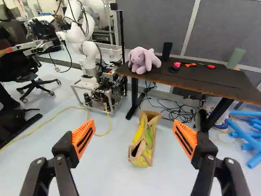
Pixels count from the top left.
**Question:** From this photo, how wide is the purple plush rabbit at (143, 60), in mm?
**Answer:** 233 millimetres.

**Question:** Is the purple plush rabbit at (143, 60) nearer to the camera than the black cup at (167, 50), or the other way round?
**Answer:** The purple plush rabbit.

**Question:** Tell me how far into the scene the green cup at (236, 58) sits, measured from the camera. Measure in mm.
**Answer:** 849 millimetres.

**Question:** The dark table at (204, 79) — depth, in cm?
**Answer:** 73.9 centimetres.

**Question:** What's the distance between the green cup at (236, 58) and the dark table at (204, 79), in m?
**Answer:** 0.464 metres.

